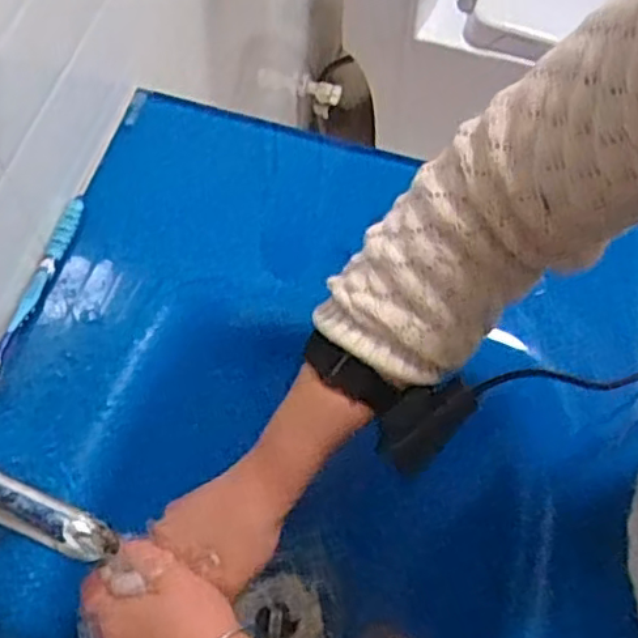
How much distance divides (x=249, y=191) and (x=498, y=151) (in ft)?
1.075

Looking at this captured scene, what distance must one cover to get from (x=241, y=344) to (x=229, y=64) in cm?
90.0

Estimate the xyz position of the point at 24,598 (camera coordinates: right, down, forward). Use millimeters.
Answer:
(-203, 192, 517)

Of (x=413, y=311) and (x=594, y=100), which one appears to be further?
(x=413, y=311)

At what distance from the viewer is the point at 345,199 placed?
2.213ft

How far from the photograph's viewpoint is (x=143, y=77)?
4.367 feet

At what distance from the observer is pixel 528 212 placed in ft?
1.301

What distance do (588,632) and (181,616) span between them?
0.318 m

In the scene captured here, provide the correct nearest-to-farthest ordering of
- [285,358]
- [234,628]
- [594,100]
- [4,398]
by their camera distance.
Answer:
[594,100] → [234,628] → [4,398] → [285,358]

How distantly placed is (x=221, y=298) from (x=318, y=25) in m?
0.942

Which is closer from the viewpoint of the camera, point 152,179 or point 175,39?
point 152,179

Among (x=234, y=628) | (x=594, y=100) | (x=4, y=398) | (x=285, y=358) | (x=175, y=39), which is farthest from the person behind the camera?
(x=175, y=39)

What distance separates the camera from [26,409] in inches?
22.17

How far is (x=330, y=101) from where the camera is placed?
1.475 m

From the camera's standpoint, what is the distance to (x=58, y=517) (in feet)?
1.388

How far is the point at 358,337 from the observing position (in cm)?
43.6

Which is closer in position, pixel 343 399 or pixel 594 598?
pixel 343 399

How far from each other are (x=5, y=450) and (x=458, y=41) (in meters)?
1.052

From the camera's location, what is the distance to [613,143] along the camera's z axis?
1.140ft

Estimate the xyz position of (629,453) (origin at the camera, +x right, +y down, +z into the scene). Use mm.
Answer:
(239, 103, 591)

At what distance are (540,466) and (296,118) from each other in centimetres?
104.8

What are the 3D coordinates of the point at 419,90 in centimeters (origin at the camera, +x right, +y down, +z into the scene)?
(17.4, -39.7, 136.3)

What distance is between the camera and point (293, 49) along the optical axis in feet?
4.608
